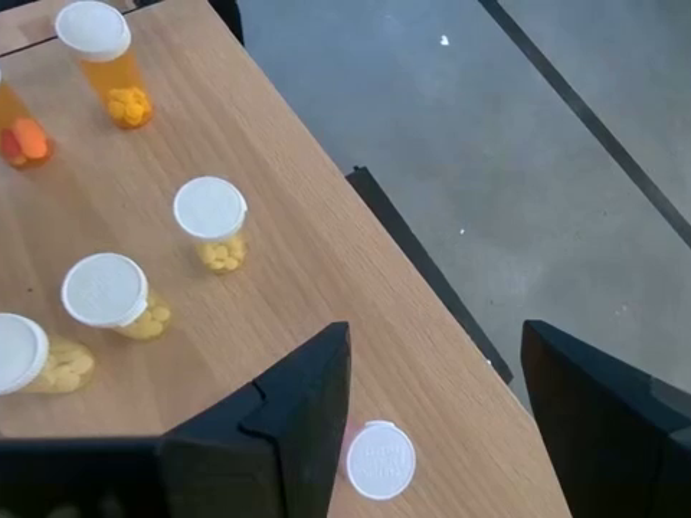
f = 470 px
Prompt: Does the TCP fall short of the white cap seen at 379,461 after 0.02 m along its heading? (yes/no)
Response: yes

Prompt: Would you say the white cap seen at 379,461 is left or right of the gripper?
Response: Left, I think.

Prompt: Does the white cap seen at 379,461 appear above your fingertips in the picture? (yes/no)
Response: No.

